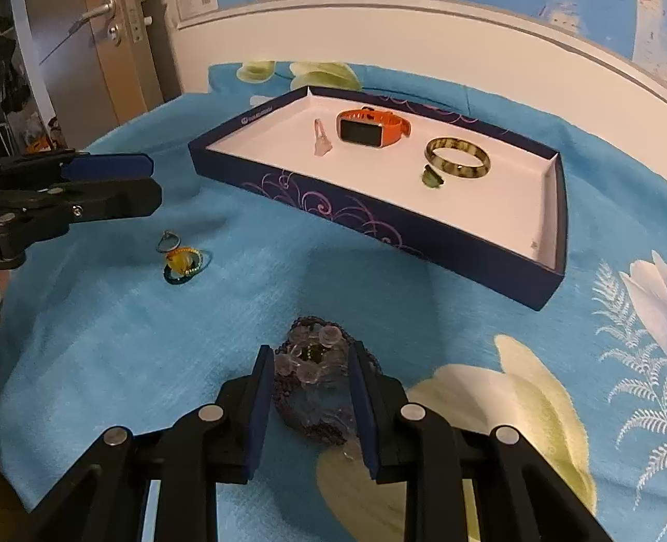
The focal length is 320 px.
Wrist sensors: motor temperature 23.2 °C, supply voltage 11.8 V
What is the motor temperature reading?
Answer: 23.2 °C
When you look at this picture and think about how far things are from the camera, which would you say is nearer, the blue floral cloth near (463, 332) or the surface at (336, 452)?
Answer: The surface at (336, 452).
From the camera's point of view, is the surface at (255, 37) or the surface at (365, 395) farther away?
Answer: The surface at (255, 37).
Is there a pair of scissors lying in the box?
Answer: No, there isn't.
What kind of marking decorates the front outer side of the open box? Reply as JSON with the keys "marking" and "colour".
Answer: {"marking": "swirls", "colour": "pink-purple"}
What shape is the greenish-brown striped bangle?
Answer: It is a round ring.
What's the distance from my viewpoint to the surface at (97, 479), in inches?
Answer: 1.8 inches.
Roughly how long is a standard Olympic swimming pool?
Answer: An Olympic swimming pool is 50 metres long.
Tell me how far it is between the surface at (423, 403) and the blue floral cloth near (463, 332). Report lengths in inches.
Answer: 1.8 inches.
